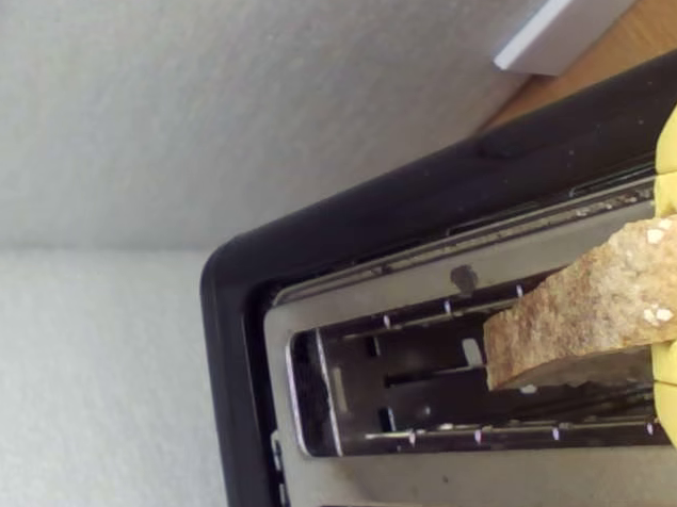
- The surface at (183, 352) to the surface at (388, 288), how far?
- Around 25.4 cm, point to point.
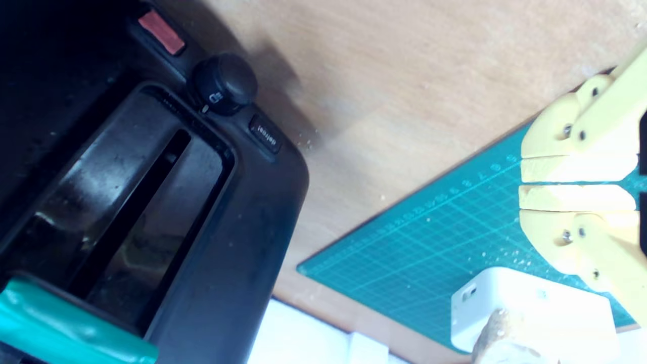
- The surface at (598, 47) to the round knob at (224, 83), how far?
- Around 23.2 cm, point to point.
